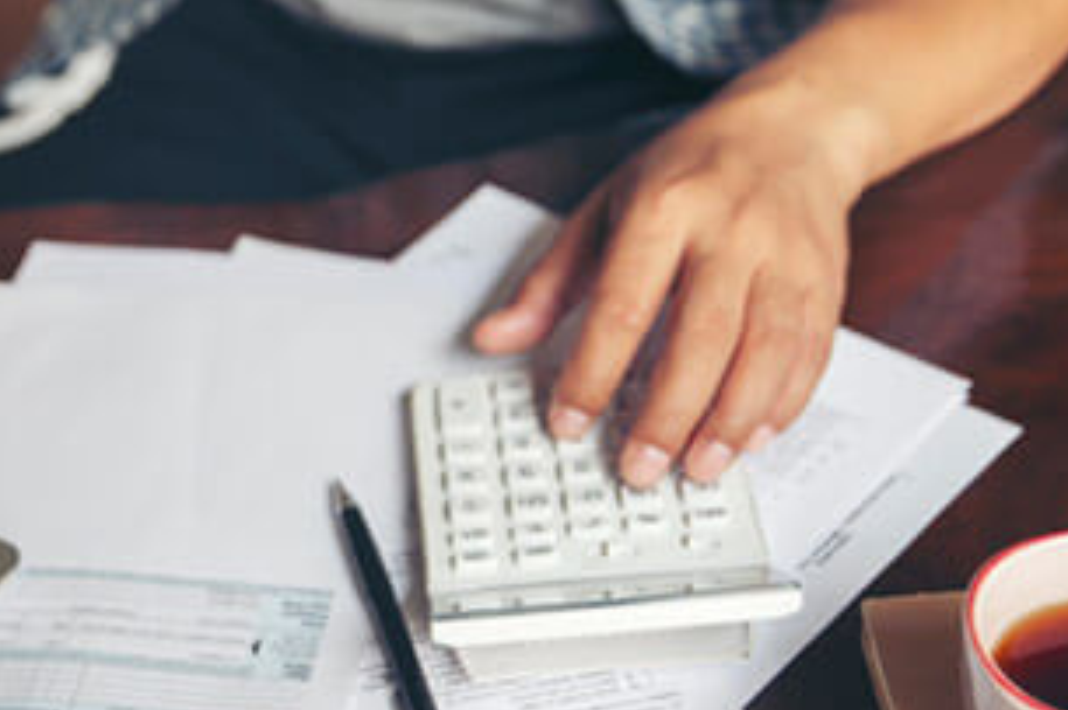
Can you tell how far the silver calculator is from the camera?
a) 34 centimetres
b) 52 centimetres
c) 22 centimetres
d) 81 centimetres
Answer: d) 81 centimetres
what depth is the black pen at
a) 122 centimetres
b) 80 centimetres
Answer: b) 80 centimetres
